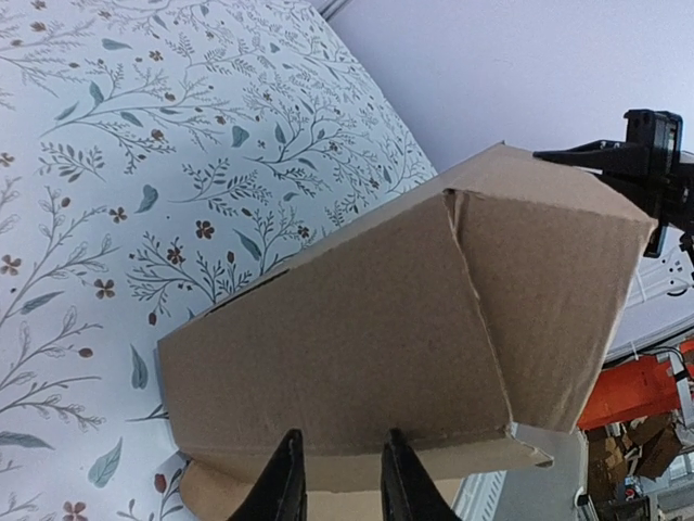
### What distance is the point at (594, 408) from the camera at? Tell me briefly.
Maybe 72.7 centimetres.

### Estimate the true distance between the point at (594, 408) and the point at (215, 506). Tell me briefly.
Around 93.3 centimetres, point to point.

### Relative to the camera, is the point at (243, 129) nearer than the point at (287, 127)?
yes

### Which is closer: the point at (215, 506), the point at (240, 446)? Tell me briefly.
The point at (240, 446) is nearer the lens.

